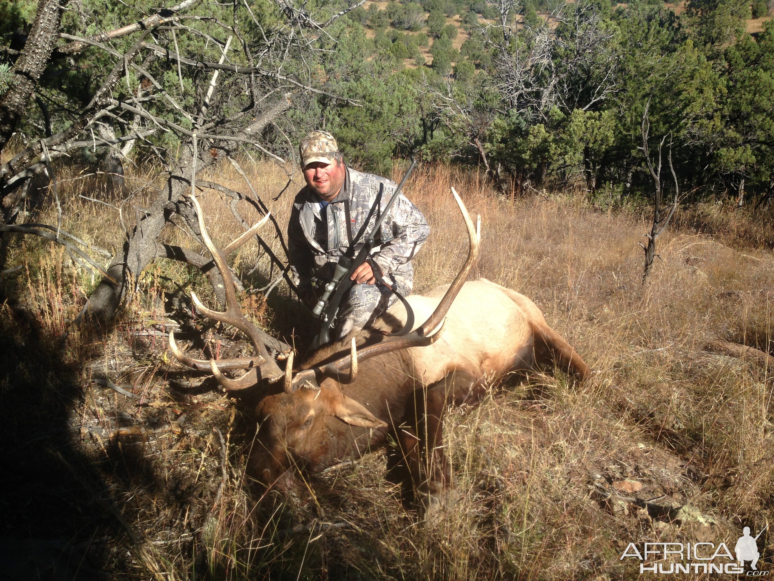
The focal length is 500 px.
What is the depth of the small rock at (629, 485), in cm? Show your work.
Endpoints: (613, 483), (641, 488)
Physical span: about 15.4 cm
Span in the image = sqrt((641 - 613)^2 + (488 - 483)^2) = 28 px
Depth = focal length * physical span / span in the image = 500 * 15.4 / 28 = 275.0 cm
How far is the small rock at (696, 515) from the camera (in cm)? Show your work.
Endpoints: (675, 518), (714, 518)
Physical span: about 19.0 cm
Span in the image = 714 - 675 = 39 px
Depth = focal length * physical span / span in the image = 500 * 19.0 / 39 = 243.6 cm
